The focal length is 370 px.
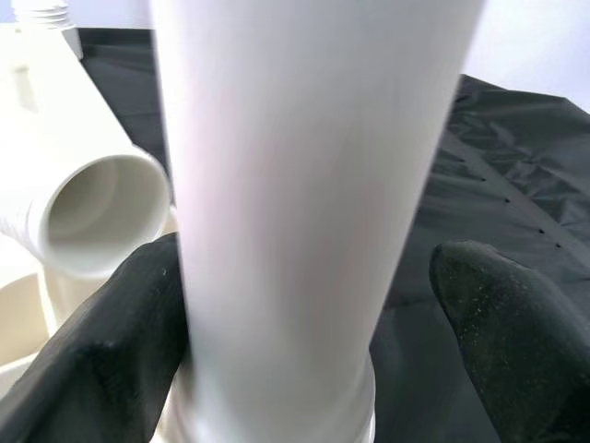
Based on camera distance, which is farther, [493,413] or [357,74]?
[493,413]

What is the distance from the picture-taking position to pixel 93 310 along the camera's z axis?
0.06m

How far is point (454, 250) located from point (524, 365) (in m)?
0.03

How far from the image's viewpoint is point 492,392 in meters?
0.07

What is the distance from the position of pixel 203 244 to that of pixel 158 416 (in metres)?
0.04

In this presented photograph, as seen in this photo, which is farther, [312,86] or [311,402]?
[311,402]

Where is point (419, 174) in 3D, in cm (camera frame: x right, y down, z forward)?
(2.2, -0.7, 6.3)

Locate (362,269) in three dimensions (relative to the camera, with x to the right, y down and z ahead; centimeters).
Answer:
(1.1, 0.9, 6.1)

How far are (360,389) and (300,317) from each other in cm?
4.0

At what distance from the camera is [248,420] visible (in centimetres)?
7.0

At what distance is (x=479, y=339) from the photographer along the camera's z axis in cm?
7.7

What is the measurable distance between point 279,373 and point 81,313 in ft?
0.12

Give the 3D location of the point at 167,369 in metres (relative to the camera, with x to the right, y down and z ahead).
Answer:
(-0.024, 0.029, 0.069)

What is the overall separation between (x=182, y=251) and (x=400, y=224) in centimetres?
3.8

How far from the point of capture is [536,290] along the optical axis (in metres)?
0.07

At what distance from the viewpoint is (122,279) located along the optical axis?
6.7cm

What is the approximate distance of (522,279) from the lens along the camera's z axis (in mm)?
70

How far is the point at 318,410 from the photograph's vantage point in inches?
2.93

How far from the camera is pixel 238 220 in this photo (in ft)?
0.18
